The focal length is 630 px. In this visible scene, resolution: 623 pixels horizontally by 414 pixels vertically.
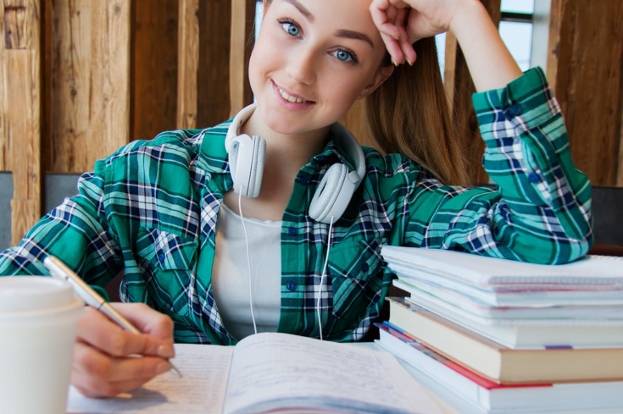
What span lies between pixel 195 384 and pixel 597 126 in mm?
2619

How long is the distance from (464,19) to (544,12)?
75.4 inches

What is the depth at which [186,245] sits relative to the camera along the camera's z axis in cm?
116

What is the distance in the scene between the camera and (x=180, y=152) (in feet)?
4.07

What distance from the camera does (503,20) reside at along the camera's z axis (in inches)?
117

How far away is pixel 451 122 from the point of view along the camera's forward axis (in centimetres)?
148

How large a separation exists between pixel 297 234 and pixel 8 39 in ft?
4.15

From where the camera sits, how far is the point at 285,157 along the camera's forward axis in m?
1.33

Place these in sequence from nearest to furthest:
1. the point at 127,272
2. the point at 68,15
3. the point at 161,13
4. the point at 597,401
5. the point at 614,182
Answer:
1. the point at 597,401
2. the point at 127,272
3. the point at 68,15
4. the point at 161,13
5. the point at 614,182

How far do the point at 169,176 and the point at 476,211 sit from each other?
586 millimetres

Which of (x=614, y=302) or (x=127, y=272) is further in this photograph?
(x=127, y=272)

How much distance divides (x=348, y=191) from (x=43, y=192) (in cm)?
118

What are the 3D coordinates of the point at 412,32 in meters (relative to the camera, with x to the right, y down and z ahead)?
(0.19, -0.34, 1.22)

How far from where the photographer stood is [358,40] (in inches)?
45.9

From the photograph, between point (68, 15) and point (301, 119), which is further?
point (68, 15)

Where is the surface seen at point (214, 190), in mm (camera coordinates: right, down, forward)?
(-186, -31, 1207)

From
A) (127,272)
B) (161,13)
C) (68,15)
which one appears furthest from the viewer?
(161,13)

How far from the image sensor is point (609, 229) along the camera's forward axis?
2700 millimetres

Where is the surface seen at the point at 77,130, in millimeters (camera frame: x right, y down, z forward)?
(-776, -253, 2070)

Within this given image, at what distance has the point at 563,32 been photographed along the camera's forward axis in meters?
2.67

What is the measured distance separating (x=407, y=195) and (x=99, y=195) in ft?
2.04

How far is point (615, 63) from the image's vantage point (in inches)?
110

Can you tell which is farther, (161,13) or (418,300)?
(161,13)
